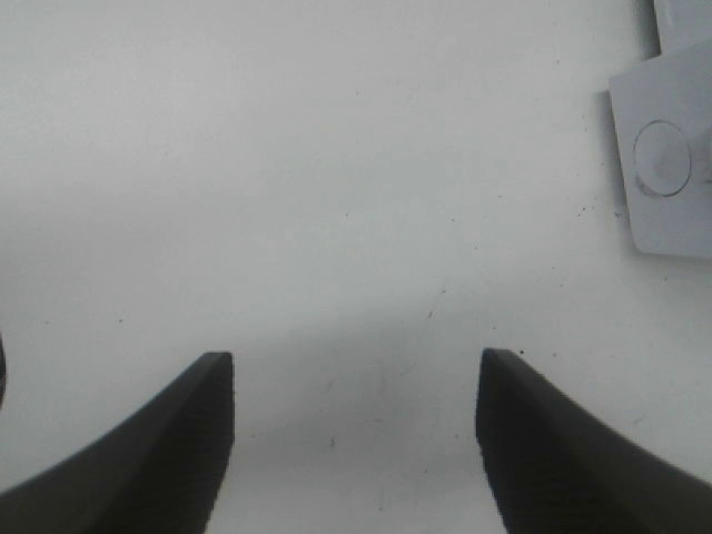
Roughly how far is pixel (650, 441) from the round disc at (663, 167) in the actual scene in mm?
Answer:
164 mm
Give me the range from the camera to the round disc at (663, 167). [mm]
Answer:
262 mm
what's the real distance pixel (16, 66) to pixel (28, 507)
[mm]
Answer:
235 mm
What depth would a depth sensor at the camera report for pixel (650, 441) in mm?
Answer:
325 mm
